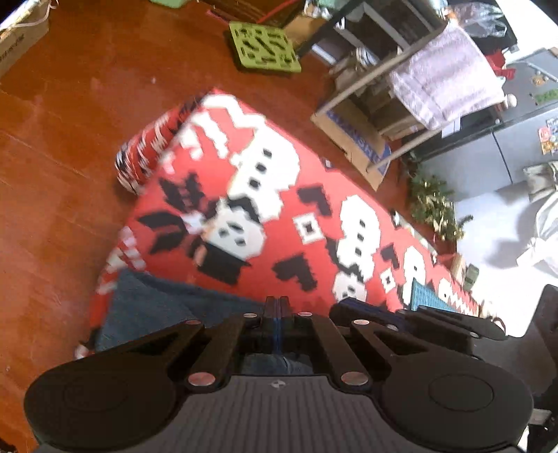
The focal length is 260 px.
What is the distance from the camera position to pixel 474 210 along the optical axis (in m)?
1.49

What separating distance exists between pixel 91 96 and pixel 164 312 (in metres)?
0.83

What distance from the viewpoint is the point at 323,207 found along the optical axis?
0.25 meters

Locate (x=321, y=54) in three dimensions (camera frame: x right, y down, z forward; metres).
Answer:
(0.251, -1.122, 1.238)

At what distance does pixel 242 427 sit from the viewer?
0.04m

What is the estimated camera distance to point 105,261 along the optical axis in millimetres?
520

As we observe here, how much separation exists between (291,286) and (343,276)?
64 mm

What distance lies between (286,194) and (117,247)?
14.7cm

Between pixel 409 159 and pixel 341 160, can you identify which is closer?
pixel 341 160

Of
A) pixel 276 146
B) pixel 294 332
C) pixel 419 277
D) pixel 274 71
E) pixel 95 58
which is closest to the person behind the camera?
pixel 294 332

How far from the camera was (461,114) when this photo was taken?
0.68 m

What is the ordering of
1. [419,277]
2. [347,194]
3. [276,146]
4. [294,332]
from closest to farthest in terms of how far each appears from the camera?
[294,332], [276,146], [347,194], [419,277]

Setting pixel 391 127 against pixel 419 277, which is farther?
pixel 391 127

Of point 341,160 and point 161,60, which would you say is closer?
point 161,60

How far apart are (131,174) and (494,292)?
72.10 inches

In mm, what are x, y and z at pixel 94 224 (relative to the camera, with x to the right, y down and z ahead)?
(-453, -44, 518)

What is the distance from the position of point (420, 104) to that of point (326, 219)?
81.0 centimetres

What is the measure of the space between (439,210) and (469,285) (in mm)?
503

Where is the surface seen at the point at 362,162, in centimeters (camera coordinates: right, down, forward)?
(40.6, -39.0, 117.6)

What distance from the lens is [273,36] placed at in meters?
0.93

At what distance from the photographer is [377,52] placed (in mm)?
1121

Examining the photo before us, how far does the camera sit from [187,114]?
250 mm

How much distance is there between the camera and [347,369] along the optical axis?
2.44 inches
